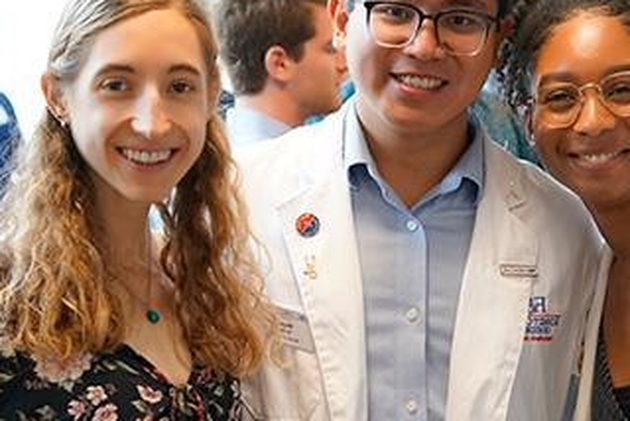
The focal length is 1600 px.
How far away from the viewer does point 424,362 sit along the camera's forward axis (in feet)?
7.64

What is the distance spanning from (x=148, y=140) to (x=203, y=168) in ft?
0.75

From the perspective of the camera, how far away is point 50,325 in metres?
2.02

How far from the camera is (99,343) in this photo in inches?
82.4

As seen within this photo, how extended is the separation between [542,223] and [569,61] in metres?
0.26

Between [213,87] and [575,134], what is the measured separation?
53 cm

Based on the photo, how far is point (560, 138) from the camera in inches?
93.6

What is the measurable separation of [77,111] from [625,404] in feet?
3.00

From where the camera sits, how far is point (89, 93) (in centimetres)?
215

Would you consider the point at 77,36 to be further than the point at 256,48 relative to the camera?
No

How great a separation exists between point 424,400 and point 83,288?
0.53 meters

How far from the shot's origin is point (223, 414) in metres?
2.22

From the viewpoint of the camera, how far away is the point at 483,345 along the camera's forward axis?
91.2 inches

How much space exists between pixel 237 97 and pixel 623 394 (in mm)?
2334

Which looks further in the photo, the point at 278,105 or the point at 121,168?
the point at 278,105

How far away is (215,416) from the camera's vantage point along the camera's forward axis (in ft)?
7.26

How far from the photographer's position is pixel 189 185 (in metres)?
2.35

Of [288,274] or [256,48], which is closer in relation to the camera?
[288,274]

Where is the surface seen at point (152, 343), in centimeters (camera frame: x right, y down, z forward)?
(-22, 18, 221)

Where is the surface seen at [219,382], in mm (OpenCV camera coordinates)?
(-132, 239, 2227)

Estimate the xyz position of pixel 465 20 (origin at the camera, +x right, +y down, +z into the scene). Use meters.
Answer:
(0.22, -0.28, 2.35)
